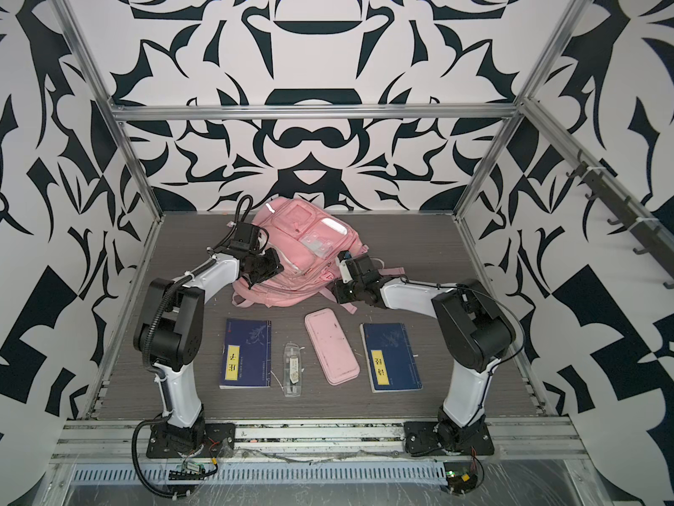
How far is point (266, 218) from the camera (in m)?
1.147
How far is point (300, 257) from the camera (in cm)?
101.9
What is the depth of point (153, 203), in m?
1.219
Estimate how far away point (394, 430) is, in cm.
77.2
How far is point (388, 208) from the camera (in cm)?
128.5
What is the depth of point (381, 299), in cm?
73.3
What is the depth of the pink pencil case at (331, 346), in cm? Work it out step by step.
Opposite edges: (316, 353), (346, 338)
Real span ≈ 9.2 cm
Apparent span = √((346 − 316)² + (353 − 338)²) = 34 px
Focal length ≈ 320 px
Distance = focal length × real span / apparent span = 320 × 9.2 / 34 = 86.6 cm
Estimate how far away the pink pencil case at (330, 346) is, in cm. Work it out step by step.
Opposite edges: (311, 309), (348, 383)
Real span ≈ 22.1 cm
Apparent span = √((348 − 311)² + (383 − 309)²) = 83 px
Distance = focal length × real span / apparent span = 320 × 22.1 / 83 = 85.2 cm
